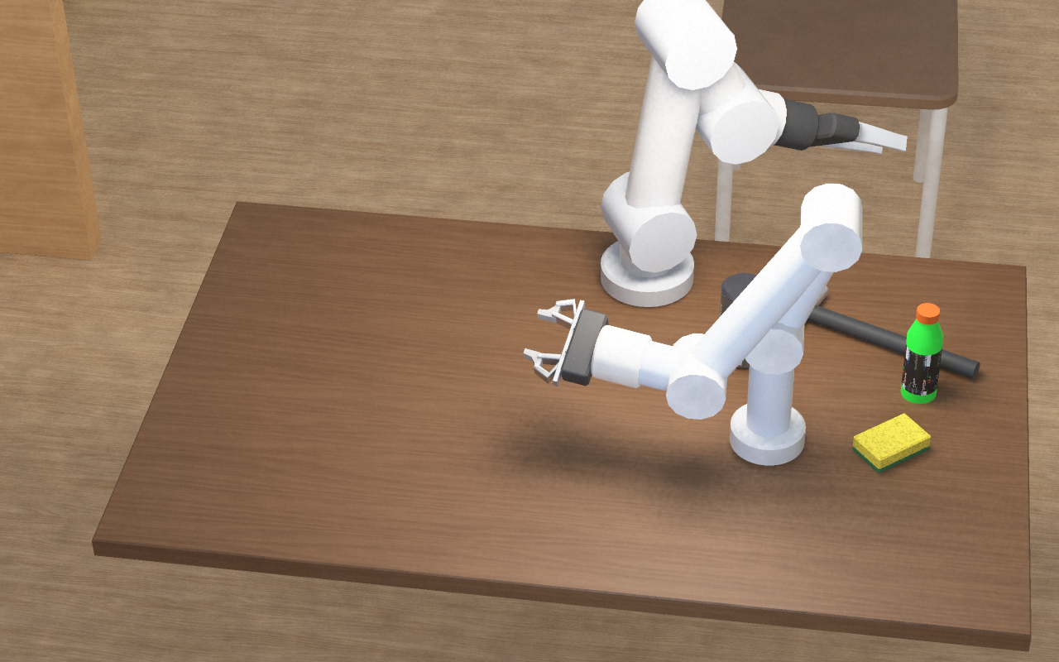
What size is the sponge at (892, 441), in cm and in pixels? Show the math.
True span ≈ 9.2 cm
Edges: (861, 457), (921, 428)
Span in pixels = √((921 − 861)² + (457 − 428)²) = 67 px
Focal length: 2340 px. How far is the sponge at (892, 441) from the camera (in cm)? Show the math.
Depth = focal length × true span ÷ span in pixels = 2340 × 9.2 ÷ 67 = 321.3 cm
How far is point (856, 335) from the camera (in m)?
3.241
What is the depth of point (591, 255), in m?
3.411
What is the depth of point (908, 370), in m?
3.122
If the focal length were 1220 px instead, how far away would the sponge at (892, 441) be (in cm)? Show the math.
Depth = focal length × true span ÷ span in pixels = 1220 × 9.2 ÷ 67 = 167.5 cm
